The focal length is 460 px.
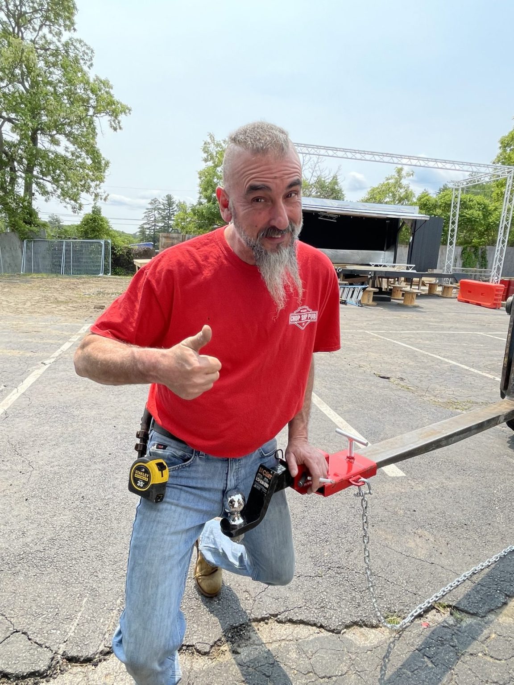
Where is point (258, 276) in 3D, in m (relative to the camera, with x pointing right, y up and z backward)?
(0.01, 0.28, -1.94)

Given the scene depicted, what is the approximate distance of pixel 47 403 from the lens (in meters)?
5.07

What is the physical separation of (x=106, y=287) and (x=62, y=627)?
17078 mm

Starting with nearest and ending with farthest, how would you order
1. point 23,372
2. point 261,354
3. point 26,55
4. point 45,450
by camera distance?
1. point 261,354
2. point 45,450
3. point 23,372
4. point 26,55

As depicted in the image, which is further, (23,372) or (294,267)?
(23,372)

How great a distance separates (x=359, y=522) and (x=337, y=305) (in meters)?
1.63

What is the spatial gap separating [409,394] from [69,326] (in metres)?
7.21

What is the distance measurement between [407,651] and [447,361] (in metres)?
6.79

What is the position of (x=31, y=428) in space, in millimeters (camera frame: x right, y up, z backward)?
(-2138, -816, -4398)

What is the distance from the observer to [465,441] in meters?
4.74

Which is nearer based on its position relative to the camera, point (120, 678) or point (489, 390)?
point (120, 678)

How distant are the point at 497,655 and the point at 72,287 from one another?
18.0 metres

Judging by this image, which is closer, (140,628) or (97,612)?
(140,628)

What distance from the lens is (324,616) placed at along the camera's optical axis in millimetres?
2332

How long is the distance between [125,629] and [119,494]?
1796 mm

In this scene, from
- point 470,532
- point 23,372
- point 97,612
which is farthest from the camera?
point 23,372

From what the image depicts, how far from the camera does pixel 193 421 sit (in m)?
1.89

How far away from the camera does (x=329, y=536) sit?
2.98 metres

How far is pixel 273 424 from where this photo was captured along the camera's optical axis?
208 cm

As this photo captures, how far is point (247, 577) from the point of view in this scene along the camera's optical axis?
2607 millimetres

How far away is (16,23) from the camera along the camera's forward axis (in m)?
23.2

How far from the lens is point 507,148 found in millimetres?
36125

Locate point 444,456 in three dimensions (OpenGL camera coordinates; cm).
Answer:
(175, -107, -433)
